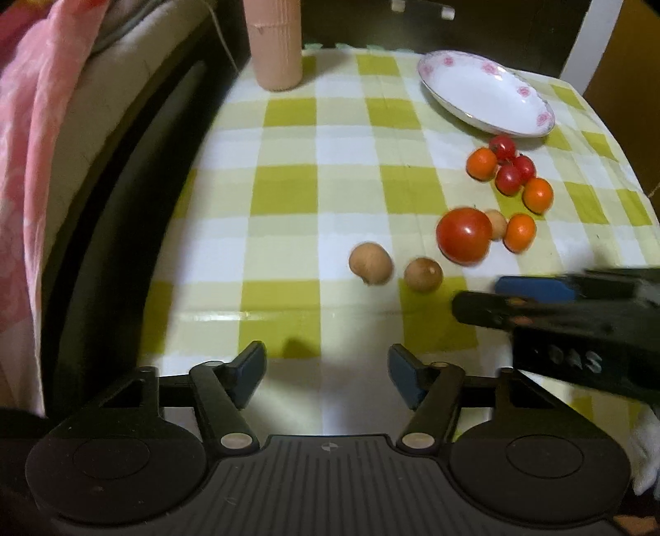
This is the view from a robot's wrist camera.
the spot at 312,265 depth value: 221 millimeters
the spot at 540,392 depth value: 71 millimeters
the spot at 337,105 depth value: 300 millimeters
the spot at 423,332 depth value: 201 millimeters
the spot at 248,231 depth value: 231 millimeters
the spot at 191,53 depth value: 268 millimeters
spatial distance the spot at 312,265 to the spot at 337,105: 197 millimeters
